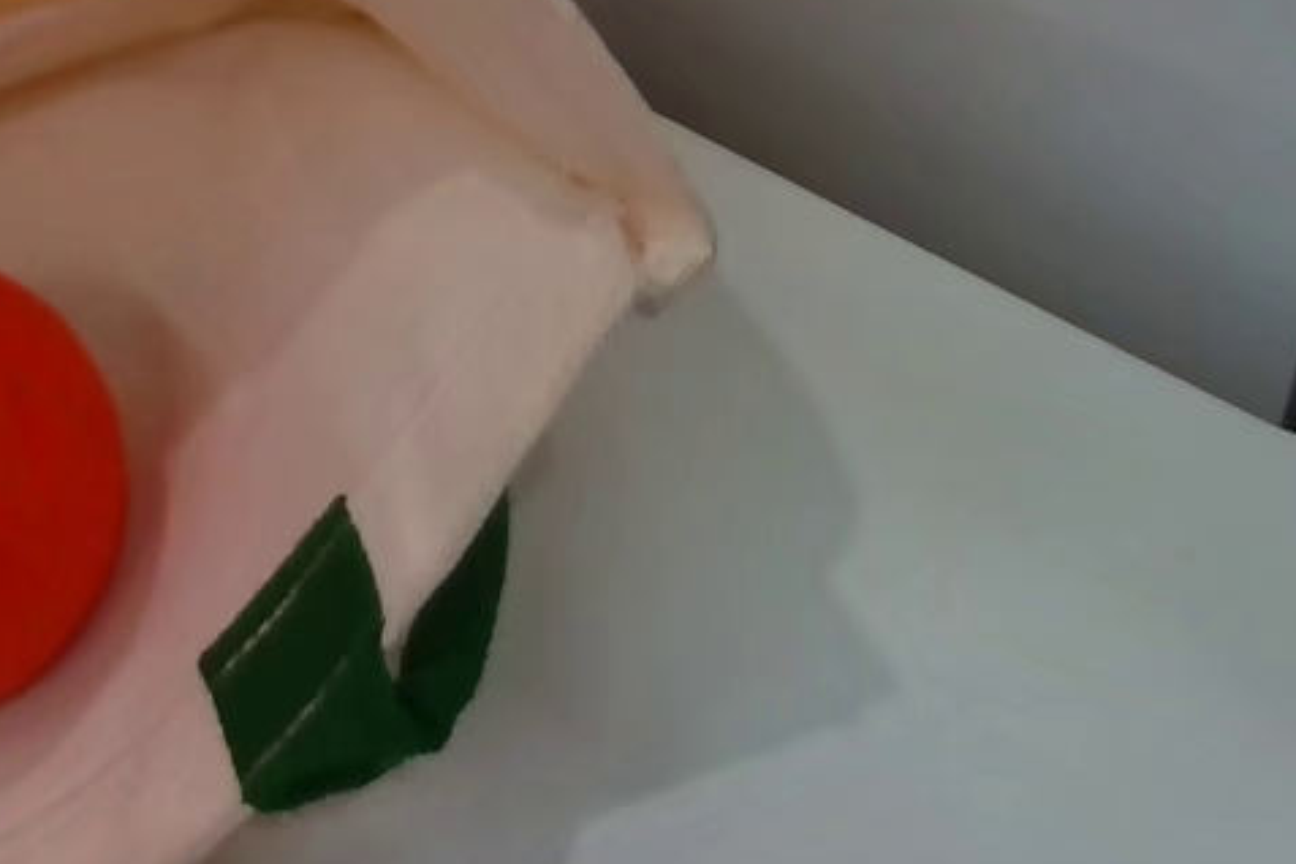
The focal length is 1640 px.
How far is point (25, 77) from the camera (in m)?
0.353
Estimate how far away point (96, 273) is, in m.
0.328
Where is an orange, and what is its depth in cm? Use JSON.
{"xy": [28, 433], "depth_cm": 27.3}
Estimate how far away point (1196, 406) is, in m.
0.316
